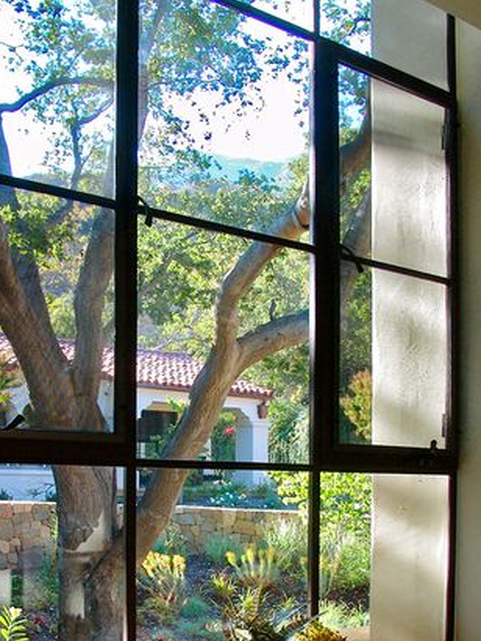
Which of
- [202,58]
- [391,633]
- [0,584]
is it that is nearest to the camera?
[0,584]

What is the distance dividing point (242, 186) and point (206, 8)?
50cm

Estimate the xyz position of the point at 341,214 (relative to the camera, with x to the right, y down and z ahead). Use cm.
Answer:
(31, -33, 345)

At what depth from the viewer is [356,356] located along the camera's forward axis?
3.46 m

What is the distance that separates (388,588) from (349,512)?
33 cm

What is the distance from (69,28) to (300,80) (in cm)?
90

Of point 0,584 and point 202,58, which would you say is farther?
point 202,58

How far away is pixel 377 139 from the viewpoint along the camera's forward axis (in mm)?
3678

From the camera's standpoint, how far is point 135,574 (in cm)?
267

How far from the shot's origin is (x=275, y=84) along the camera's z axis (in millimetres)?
3286

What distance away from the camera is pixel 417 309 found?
3.73 meters

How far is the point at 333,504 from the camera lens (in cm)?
347

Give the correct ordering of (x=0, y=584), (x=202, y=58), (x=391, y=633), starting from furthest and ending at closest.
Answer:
(x=391, y=633), (x=202, y=58), (x=0, y=584)

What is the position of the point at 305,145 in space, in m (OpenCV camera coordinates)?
(0.20, -0.53, 3.37)

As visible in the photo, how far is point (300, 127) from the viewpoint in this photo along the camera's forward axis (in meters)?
3.36

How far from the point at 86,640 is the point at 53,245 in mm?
953

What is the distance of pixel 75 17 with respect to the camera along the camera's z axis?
2717mm

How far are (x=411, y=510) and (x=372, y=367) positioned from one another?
1.80ft

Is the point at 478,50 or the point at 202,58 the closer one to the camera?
the point at 202,58

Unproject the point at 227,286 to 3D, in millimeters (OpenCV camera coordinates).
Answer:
(-38, -97, 3106)

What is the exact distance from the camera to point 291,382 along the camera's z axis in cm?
326

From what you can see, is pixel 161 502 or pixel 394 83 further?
pixel 394 83

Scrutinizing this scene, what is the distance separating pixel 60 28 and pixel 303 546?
1601 mm
